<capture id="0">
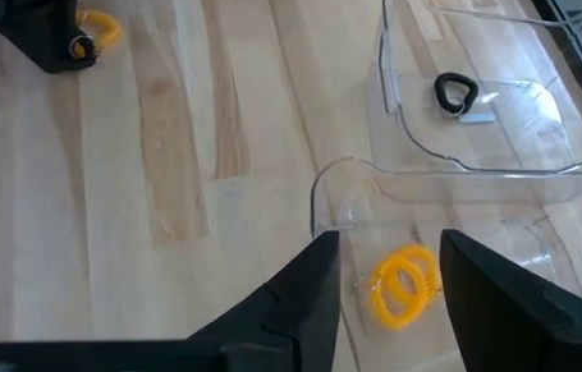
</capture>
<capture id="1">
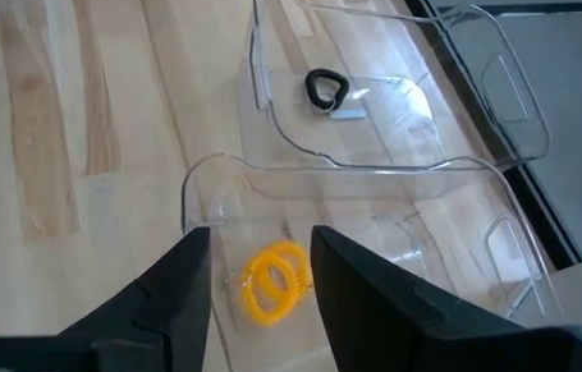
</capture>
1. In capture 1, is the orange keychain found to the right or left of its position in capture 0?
left
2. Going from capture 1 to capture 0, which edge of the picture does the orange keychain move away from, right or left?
left
